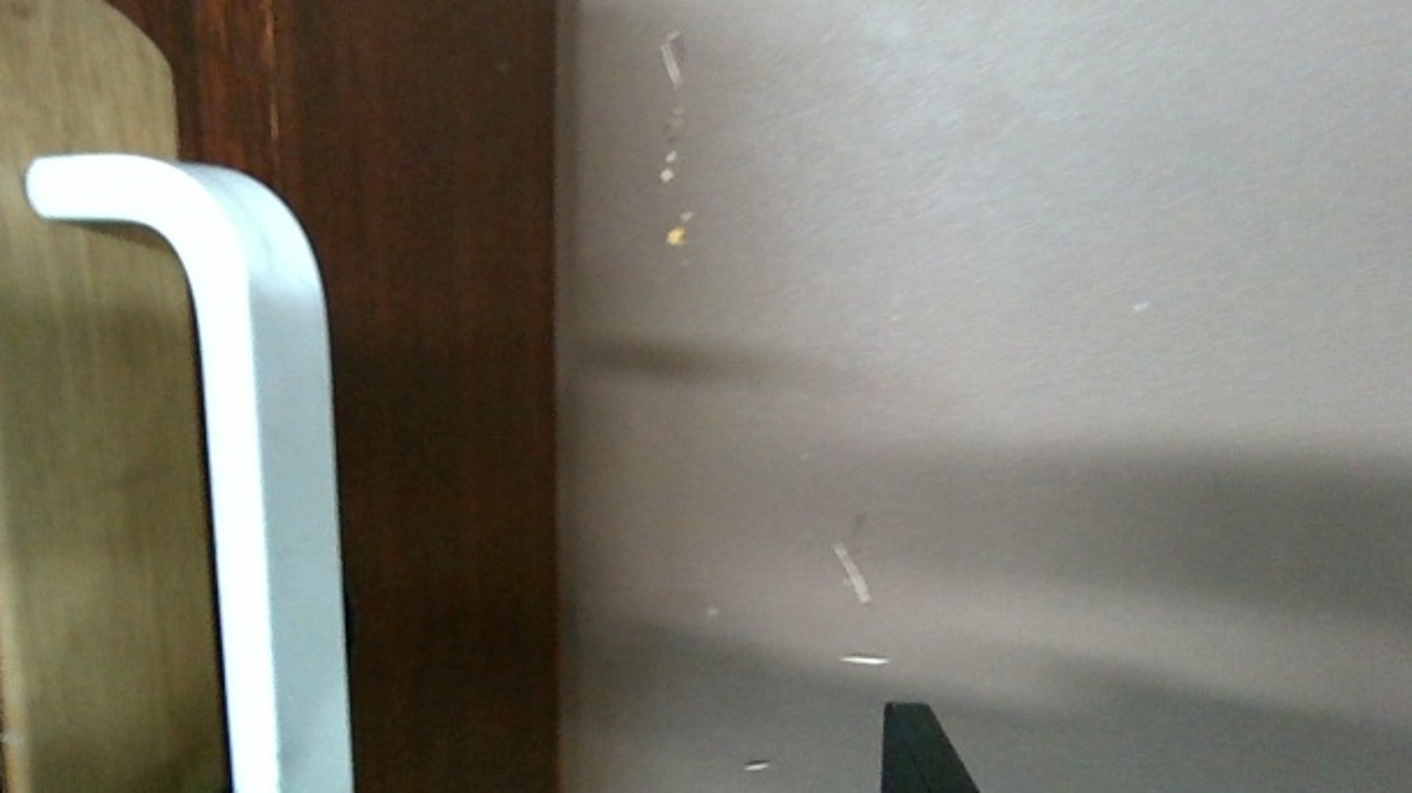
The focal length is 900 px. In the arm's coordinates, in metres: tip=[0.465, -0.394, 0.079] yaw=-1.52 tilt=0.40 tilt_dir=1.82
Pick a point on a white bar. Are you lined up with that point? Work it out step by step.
White bar: pixel (274, 513)
Spot straight below the gripper: (767, 555)
Error right in the picture ≈ -0.016 m
Error up in the picture ≈ 0.056 m
Picture right, in the arm's axes = (cos(yaw), sin(yaw)) = (cos(-1.52), sin(-1.52)) = (0.051, -0.999)
Picture up, in the arm's axes = (-sin(yaw), cos(yaw)) = (0.999, 0.051)
Move = error right · picture right + error up · picture up = -0.016 · (0.051, -0.999) + 0.056 · (0.999, 0.051) = (0.055, 0.019) m
New position = tip + move = (0.465, -0.394) + (0.055, 0.019) = (0.520, -0.375) m
Length of the move = √(0.055² + 0.019²) = 0.058 m
Lined up (within 0.02 m)? 0.058 ≥ 0.02, so no
